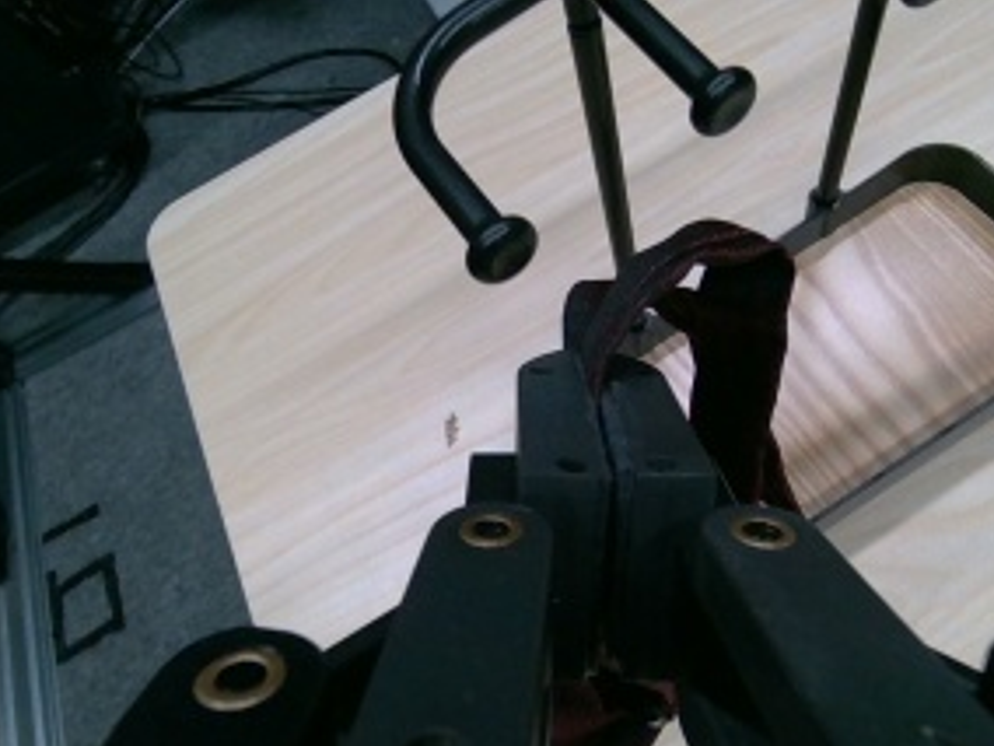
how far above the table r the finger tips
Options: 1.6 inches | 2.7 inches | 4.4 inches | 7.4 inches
7.4 inches

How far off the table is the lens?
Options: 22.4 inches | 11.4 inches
11.4 inches

